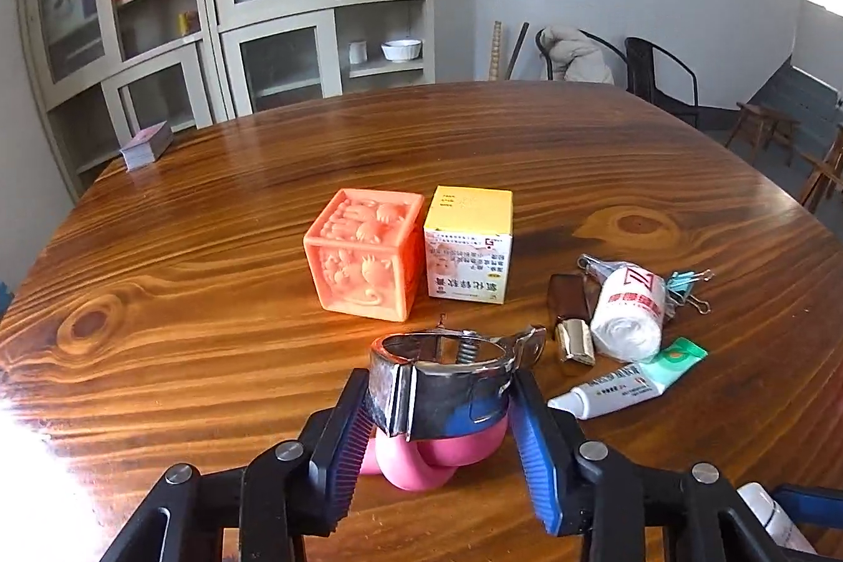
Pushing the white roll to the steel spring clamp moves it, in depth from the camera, closer
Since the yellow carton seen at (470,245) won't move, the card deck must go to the right in the image to meet it.
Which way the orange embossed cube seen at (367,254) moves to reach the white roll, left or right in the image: right.
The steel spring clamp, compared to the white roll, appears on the left side in the image.
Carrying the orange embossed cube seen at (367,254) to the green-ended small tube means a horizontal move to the right in the frame.
